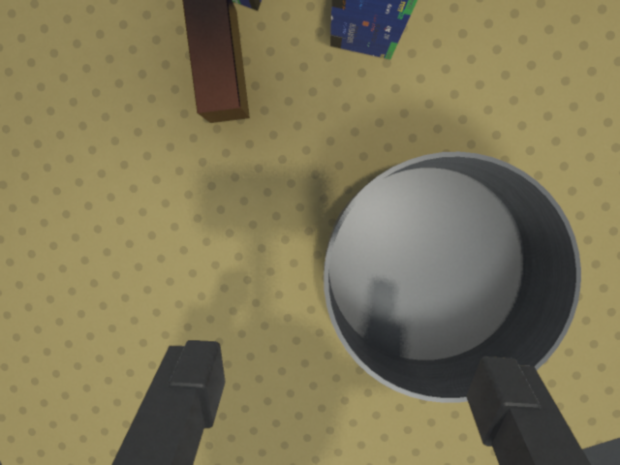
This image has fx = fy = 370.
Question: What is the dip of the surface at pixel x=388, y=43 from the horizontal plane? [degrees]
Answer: 90 degrees

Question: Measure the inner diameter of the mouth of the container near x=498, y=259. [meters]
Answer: 0.120 m

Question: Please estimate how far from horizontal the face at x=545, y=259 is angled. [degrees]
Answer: 89 degrees

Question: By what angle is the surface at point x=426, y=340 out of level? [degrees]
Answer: 0 degrees

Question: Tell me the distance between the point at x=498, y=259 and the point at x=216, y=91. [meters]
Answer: 0.192 m

